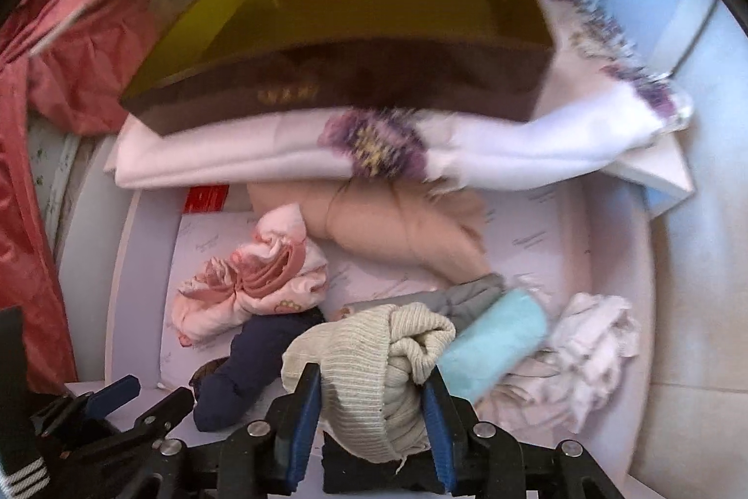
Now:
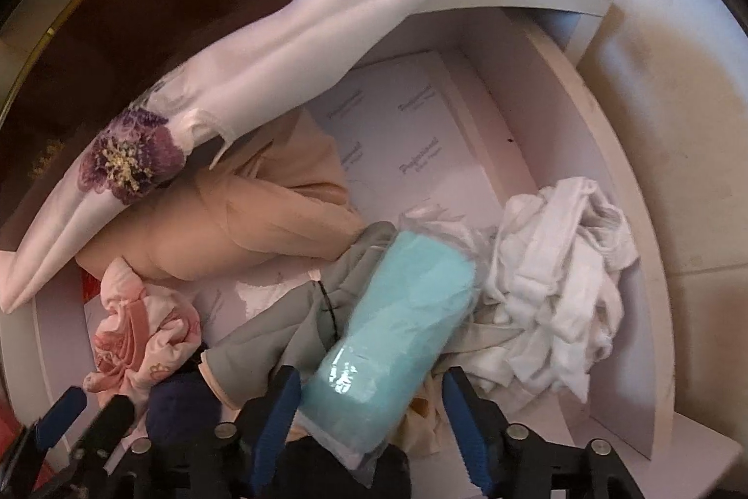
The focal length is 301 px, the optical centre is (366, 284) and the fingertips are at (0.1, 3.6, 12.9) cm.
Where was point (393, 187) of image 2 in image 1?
[505, 251]
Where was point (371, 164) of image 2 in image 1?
[497, 229]
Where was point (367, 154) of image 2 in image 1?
[497, 221]
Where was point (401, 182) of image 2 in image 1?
[511, 251]
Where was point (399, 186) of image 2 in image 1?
[509, 252]
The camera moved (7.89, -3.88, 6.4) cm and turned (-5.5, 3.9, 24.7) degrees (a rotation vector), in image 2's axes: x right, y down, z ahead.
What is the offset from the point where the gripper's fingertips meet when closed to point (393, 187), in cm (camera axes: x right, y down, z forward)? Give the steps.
Same point in image 1: (505, 251)
Lens distortion: too large to triangulate
Estimated depth ≈ 26.9 cm
Right of the camera ≈ 2.4 cm
Down from the camera ≈ -9.0 cm
From the fingertips = (right, down, depth) - fingertips = (2.4, -9.0, 26.9) - (0.1, 3.6, 12.9) = (2.3, -12.6, 14.0) cm
Would the fingertips close on that exact spot? no
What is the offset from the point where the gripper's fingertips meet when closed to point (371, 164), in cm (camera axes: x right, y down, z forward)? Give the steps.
Same point in image 1: (497, 229)
Lens distortion: too large to triangulate
Estimated depth ≈ 27.2 cm
Right of the camera ≈ 0.4 cm
Down from the camera ≈ -11.4 cm
From the fingertips = (right, down, depth) - fingertips = (0.4, -11.4, 27.2) - (0.1, 3.6, 12.9) = (0.3, -15.0, 14.3) cm
Would the fingertips close on that exact spot? no
